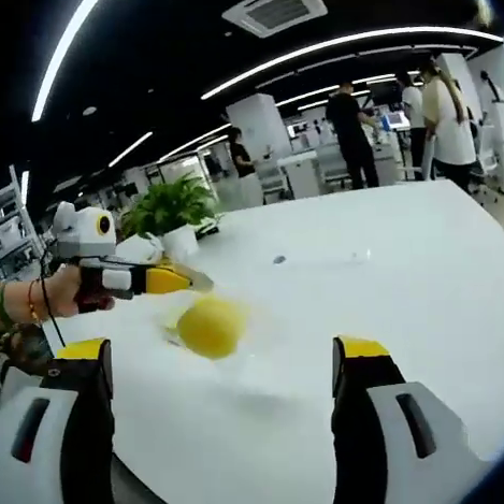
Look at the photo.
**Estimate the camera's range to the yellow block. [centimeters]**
That's 23.0 centimetres.

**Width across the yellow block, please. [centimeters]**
Looks like 6.6 centimetres.

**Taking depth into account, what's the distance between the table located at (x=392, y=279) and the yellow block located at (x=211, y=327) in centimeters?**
36.9 centimetres or so.

